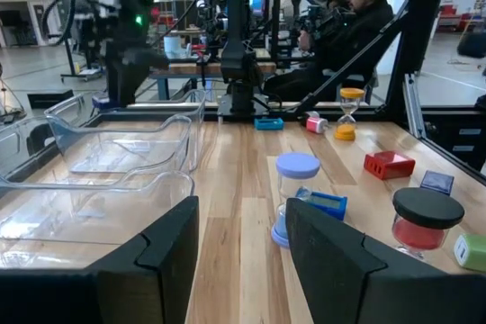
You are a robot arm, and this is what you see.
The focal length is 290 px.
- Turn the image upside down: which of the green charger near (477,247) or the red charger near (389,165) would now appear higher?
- The green charger
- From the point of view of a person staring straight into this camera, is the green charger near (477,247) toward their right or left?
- Left
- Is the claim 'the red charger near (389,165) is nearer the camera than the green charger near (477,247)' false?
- Yes
